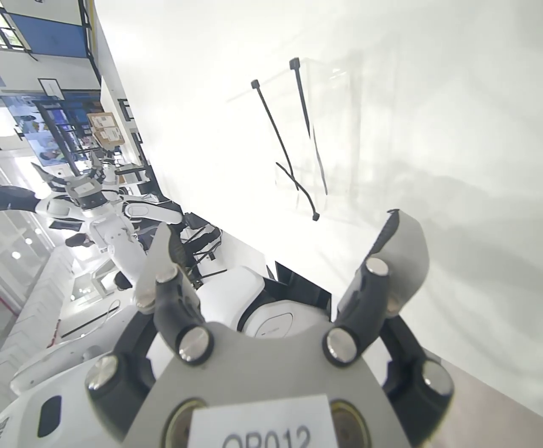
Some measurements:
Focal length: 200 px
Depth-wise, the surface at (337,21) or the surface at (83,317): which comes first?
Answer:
The surface at (337,21)
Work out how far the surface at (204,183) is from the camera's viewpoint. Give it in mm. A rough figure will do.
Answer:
387 mm
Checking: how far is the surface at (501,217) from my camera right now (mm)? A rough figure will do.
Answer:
97 mm
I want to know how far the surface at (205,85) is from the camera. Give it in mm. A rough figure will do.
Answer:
261 mm
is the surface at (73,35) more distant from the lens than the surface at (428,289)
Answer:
Yes
